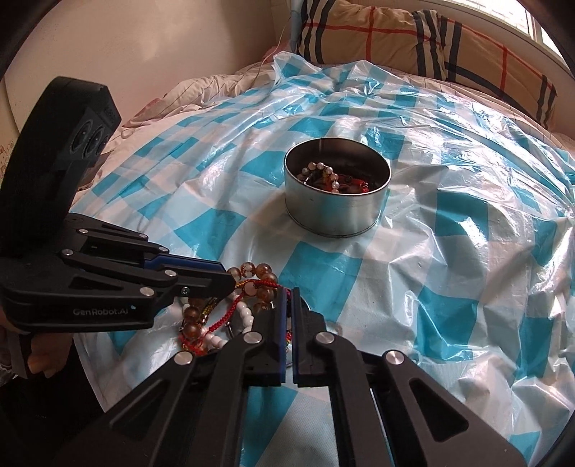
### Measured from the camera, is the spot at (351, 102) farther than the spot at (275, 282)?
Yep

### Camera-to-spot at (104, 233) range?
0.105 m

### What's the depth of the spot at (451, 336) in this frame?
0.114 m

### Which is further off, the spot at (392, 235) or the spot at (427, 87)?
The spot at (427, 87)

### From where this photo was taken, how far away is the spot at (267, 330)?
0.086 m

### Please compute the straight-line distance between the spot at (451, 336) and the spot at (392, 235).
0.101 m

